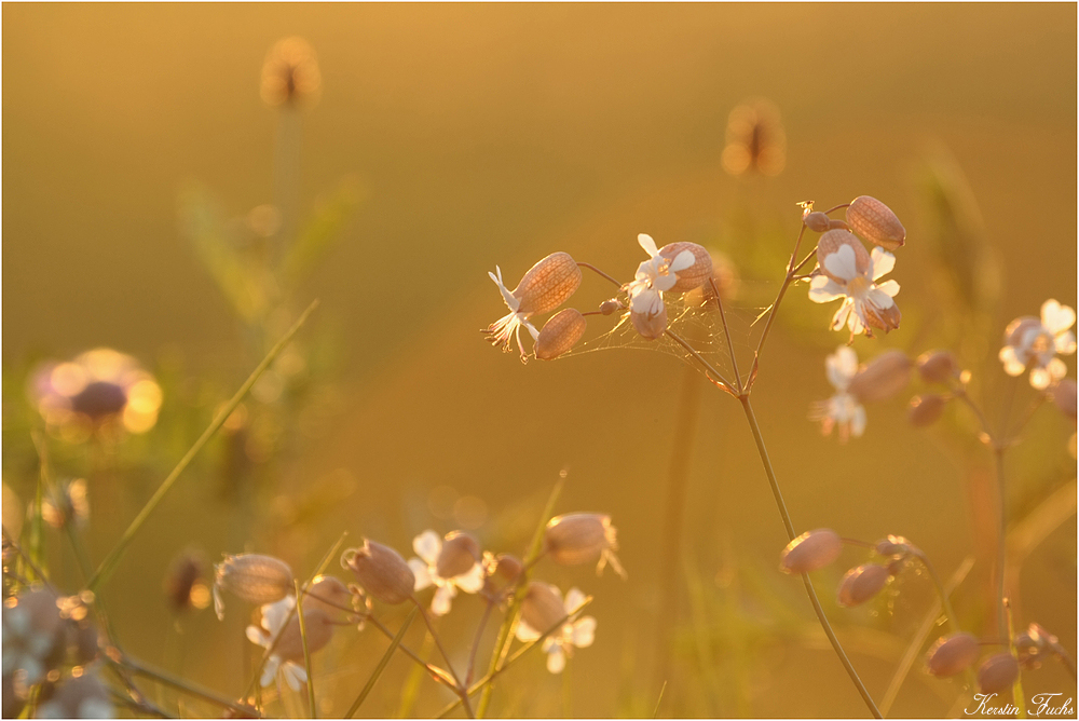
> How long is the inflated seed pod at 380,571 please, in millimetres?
15 millimetres
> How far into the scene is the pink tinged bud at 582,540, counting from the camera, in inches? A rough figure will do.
9 inches
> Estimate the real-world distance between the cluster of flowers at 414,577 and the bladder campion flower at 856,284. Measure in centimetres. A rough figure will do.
10 centimetres
